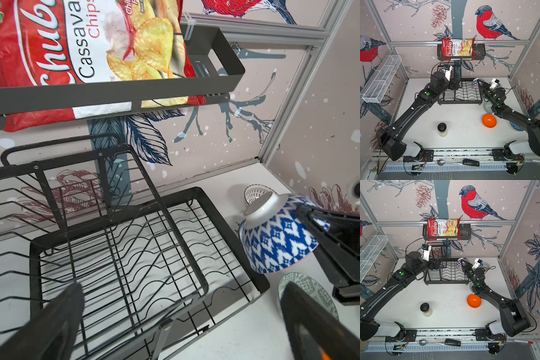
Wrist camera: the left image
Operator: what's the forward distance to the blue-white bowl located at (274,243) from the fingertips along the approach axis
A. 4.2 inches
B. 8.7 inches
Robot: A. 4.2 inches
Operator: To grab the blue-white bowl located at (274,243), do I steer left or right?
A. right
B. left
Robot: A. right
